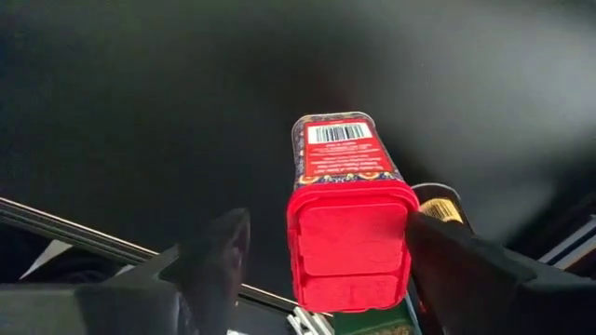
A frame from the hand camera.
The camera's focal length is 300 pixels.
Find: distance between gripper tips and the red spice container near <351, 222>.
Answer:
0.9 centimeters.
